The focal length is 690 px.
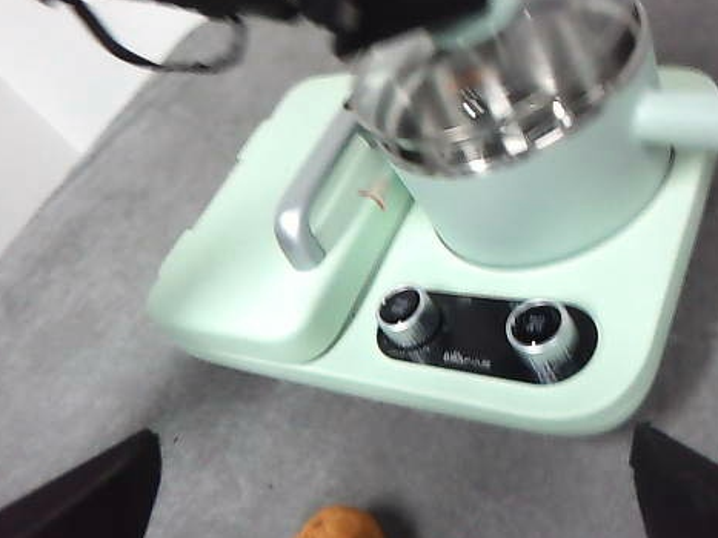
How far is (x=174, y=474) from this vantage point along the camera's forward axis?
0.51m

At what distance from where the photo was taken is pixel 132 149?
3.010 feet

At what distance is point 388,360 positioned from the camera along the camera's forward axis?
40.6 cm

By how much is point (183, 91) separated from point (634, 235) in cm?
73.9

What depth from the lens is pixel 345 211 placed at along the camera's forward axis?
1.483ft

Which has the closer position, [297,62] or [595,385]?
[595,385]

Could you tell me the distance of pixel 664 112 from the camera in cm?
33.4

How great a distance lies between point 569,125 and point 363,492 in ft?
0.81

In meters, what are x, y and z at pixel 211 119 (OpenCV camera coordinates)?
(-0.180, -0.183, 0.863)

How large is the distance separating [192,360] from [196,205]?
0.22 meters

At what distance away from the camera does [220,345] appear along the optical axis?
0.47m

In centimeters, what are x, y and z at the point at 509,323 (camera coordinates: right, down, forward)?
(7.8, 2.8, 35.4)

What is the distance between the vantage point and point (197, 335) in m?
0.48

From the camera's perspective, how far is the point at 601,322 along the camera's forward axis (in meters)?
0.35

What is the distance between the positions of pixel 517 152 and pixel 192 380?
350 millimetres

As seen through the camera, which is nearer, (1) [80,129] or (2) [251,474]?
(2) [251,474]

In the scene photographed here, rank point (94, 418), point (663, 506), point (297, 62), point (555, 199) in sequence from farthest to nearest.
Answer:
1. point (297, 62)
2. point (94, 418)
3. point (555, 199)
4. point (663, 506)

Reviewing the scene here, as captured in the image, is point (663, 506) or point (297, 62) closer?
point (663, 506)

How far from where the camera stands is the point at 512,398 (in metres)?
0.35

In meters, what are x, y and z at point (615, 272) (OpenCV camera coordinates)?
(0.138, 0.002, 0.365)

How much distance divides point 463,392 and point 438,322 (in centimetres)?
4.8

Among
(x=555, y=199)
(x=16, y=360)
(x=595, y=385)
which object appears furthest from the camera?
(x=16, y=360)

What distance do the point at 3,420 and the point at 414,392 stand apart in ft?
1.53
